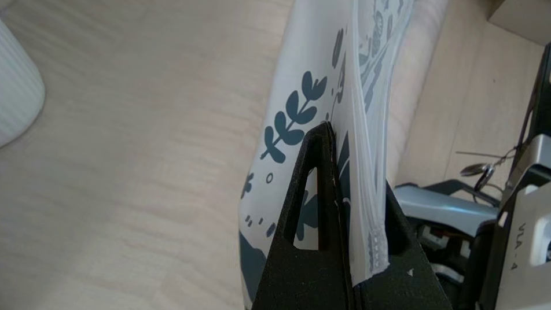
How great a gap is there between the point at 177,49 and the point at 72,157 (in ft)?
0.398

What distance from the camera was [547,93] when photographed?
21.66 inches

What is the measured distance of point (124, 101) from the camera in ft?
0.992

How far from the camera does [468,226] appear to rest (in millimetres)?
827

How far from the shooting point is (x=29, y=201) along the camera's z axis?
0.863 feet

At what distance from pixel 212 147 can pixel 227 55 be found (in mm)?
90

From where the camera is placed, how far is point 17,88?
0.262 metres

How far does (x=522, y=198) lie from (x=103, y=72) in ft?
1.663

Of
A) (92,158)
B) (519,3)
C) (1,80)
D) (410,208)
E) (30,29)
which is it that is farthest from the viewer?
(519,3)

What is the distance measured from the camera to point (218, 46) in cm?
33.5

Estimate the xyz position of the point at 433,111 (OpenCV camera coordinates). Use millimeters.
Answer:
(519, -144, 1211)

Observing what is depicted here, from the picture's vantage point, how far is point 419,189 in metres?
0.865

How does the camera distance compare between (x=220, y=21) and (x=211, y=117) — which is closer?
(x=211, y=117)

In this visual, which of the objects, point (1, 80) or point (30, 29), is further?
point (30, 29)

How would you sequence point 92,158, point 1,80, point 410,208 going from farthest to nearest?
point 410,208 → point 92,158 → point 1,80

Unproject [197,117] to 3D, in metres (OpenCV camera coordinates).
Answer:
(-0.061, -0.030, 0.303)

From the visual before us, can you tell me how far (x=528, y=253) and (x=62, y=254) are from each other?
1.504ft

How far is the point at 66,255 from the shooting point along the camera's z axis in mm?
251

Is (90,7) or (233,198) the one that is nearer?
(233,198)

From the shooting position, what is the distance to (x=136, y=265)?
0.831 ft

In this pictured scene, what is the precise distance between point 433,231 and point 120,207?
796 millimetres

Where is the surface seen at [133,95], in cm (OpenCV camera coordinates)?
(-11.2, -4.8, 30.6)

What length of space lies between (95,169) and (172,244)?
79 millimetres
